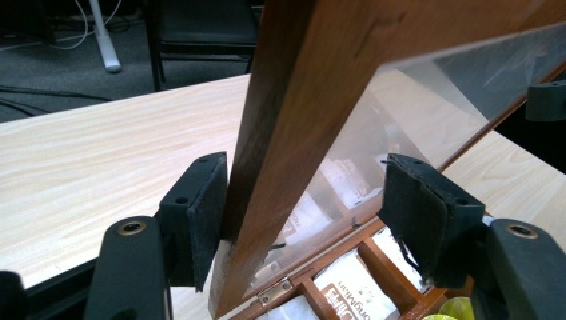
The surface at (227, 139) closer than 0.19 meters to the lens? nope
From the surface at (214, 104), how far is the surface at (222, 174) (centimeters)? I get 33.1 centimeters.
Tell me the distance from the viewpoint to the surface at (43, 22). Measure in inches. It's 48.3 inches away.
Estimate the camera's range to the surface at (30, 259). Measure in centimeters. About 22.6 centimeters.
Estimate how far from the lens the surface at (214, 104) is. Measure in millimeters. I'd say 405 millimeters.
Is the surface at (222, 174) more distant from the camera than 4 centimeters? yep
